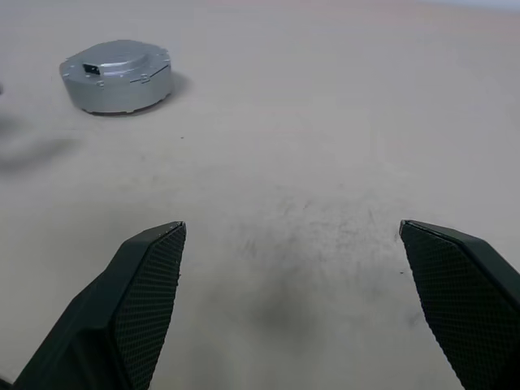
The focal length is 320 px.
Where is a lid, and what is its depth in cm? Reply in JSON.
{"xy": [117, 72], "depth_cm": 24.9}
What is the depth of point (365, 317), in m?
0.143
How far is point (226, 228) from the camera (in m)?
0.181
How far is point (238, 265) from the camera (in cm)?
16.3
